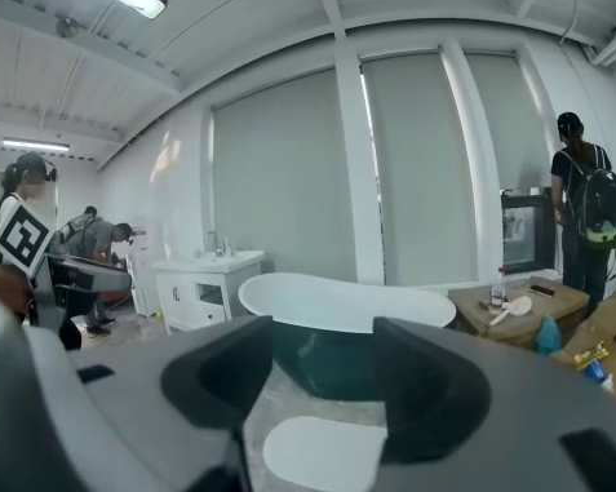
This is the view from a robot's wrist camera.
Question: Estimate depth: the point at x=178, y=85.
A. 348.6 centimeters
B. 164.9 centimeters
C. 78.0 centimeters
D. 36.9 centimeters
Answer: B

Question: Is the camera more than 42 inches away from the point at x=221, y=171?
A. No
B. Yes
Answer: B

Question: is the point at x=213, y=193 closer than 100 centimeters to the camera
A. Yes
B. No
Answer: B

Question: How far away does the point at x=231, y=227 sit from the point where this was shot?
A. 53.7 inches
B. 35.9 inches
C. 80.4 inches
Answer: C

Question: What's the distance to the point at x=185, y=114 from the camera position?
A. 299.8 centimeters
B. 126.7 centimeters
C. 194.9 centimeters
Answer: C

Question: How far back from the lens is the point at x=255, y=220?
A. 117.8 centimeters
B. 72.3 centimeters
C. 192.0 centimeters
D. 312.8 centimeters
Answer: C

